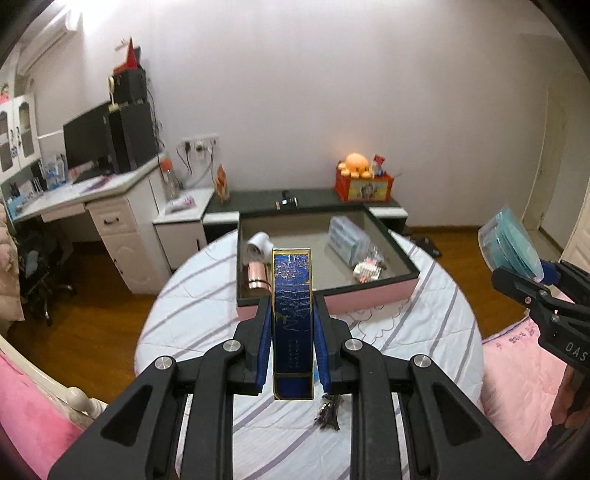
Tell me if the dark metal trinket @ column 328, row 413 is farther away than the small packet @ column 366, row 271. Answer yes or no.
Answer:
No
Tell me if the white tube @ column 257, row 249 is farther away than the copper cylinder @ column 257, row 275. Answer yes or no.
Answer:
Yes
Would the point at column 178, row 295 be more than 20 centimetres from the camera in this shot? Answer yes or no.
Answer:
Yes
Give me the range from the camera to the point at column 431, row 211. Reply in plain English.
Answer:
The distance between the lens and the point at column 431, row 211 is 166.0 centimetres.
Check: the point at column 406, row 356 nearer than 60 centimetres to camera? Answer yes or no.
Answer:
Yes
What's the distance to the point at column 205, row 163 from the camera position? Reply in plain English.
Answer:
Along the camera's viewing axis, the point at column 205, row 163 is 130.7 centimetres out.
